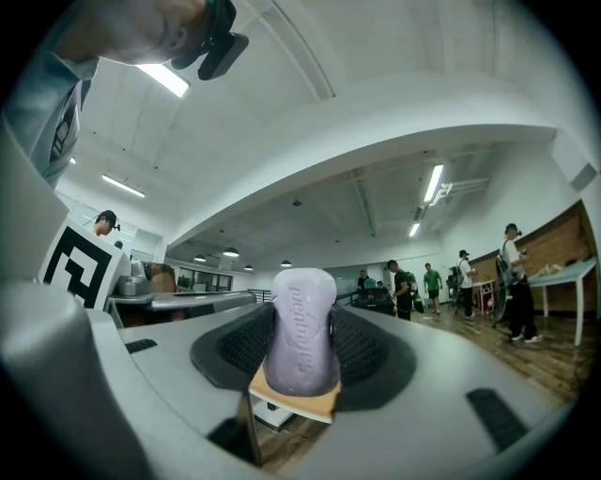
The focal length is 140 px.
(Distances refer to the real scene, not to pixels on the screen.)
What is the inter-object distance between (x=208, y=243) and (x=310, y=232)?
17.574 feet

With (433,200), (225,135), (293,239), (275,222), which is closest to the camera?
(225,135)

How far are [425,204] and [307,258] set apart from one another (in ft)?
17.413

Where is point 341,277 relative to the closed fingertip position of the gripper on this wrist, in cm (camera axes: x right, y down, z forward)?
(179.8, 180.6, 627.5)

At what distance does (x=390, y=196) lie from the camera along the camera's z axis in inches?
135.66

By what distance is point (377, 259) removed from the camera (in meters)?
5.616

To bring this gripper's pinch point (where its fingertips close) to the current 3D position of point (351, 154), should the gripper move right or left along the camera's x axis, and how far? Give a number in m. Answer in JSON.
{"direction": "right", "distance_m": 0.390}

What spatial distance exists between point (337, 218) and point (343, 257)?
2.132 meters

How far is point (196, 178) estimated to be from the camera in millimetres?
2986

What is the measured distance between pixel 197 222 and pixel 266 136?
1.905 metres

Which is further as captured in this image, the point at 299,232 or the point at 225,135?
the point at 299,232

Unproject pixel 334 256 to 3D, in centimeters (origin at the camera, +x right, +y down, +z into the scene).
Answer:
(146.5, 87.7, 643.0)

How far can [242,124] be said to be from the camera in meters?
1.881

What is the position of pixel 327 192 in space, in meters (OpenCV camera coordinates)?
(0.644, -1.205, 3.655)

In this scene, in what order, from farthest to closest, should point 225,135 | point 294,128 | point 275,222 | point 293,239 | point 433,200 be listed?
point 293,239 > point 275,222 > point 433,200 > point 225,135 > point 294,128

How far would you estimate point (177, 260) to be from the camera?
5.562 meters

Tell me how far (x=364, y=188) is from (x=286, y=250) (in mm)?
5168

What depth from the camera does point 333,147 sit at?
107.1 centimetres

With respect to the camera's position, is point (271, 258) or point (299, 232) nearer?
point (299, 232)

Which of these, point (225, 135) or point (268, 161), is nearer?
point (268, 161)

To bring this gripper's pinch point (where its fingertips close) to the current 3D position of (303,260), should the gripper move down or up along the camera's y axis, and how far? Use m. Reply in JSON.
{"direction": "down", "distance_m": 1.069}

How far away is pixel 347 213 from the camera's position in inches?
181.89

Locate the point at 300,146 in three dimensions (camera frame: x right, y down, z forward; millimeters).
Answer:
(-33, -952, 1328)

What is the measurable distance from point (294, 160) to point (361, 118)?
2.491 ft

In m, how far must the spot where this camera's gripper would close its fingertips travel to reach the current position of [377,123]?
1.445

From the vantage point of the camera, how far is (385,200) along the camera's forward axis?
3.631m

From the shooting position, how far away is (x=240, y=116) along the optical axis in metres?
1.754
